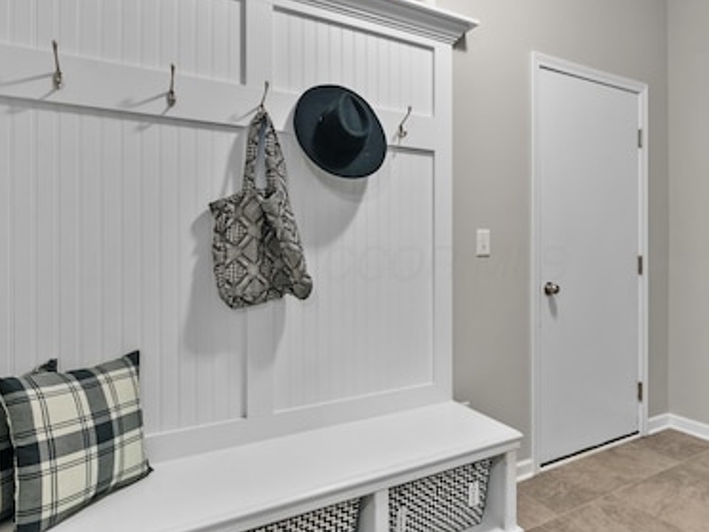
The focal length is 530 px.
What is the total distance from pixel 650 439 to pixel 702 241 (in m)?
1.20

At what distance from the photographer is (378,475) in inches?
63.5

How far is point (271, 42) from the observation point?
1.89m

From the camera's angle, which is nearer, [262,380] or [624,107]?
[262,380]

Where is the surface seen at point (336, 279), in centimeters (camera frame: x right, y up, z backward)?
(-5, -5, -204)

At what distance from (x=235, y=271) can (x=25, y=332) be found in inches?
22.3

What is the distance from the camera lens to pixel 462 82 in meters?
2.31

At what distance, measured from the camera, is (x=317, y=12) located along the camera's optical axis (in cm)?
195

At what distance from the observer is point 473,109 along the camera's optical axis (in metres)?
2.33

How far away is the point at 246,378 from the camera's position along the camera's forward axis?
189 cm

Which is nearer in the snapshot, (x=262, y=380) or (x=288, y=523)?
(x=288, y=523)

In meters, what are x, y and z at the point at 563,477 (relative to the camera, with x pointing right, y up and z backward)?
(1.02, -1.03, -2.46)

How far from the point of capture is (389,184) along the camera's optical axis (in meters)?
2.12

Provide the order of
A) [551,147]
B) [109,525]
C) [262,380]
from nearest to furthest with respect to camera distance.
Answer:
[109,525] < [262,380] < [551,147]

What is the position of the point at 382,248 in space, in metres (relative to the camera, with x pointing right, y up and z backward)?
(0.12, 0.07, -2.12)

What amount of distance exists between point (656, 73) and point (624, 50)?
0.32m

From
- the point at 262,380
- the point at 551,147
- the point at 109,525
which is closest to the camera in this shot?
the point at 109,525

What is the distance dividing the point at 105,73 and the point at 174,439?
1.13m

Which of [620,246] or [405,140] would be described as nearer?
[405,140]

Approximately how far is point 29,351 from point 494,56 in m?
2.09

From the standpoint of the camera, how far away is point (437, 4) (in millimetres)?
2247

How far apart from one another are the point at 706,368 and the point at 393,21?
2547mm

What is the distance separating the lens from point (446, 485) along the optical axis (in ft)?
5.86
